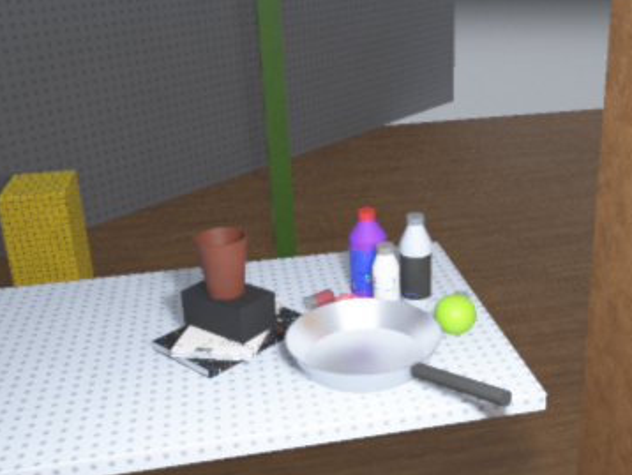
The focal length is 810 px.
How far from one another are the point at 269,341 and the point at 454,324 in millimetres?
296

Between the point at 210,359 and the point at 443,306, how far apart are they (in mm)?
372

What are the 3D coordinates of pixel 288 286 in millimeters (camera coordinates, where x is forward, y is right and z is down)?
(1508, -50, 92)

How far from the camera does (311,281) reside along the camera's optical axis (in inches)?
59.97

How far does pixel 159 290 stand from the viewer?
152.9cm

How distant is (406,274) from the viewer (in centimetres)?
137.9

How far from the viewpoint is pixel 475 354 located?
4.069ft

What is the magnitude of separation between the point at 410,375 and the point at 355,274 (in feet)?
1.01

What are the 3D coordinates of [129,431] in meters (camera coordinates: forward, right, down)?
(1.119, -0.249, 0.262)

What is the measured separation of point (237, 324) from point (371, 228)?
301mm

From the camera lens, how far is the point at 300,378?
3.973 feet

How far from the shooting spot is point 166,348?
1.29 meters

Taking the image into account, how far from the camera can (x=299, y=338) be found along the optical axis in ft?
4.18

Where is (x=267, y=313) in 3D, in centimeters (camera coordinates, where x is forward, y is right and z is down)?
(129.4, -7.6, 12.1)

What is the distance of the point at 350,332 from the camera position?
1.32 metres

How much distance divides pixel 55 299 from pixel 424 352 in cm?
70.1

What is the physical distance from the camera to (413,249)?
1.35m
